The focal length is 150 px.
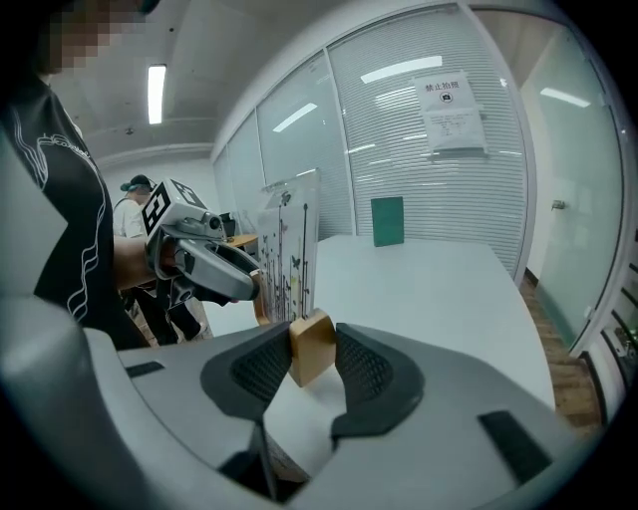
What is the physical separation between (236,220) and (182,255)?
9.336 feet

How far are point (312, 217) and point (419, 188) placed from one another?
3.126ft

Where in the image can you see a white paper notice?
[454, 105]

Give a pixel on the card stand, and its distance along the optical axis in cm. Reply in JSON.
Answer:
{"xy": [296, 249], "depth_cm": 10.7}

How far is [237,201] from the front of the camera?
7.615 ft

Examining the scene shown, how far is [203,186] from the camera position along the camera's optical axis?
2.77 metres

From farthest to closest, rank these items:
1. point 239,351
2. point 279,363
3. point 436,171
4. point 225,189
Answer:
point 225,189
point 436,171
point 279,363
point 239,351

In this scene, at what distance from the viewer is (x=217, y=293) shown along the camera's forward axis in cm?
13.5

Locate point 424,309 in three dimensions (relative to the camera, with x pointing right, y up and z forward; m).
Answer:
(0.262, -0.142, 0.307)

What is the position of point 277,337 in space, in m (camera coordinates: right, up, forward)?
(-0.027, -0.060, 0.094)

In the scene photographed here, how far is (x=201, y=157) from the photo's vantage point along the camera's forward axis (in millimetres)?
2640

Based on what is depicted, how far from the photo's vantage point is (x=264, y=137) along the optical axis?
1.44 meters

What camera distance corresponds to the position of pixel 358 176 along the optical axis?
969 millimetres

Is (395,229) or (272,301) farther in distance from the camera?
(395,229)

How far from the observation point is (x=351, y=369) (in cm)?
8.4

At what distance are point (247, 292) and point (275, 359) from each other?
0.07 metres

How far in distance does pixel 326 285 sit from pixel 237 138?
8.324ft

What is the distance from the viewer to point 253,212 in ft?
6.76

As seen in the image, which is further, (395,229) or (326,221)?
(326,221)
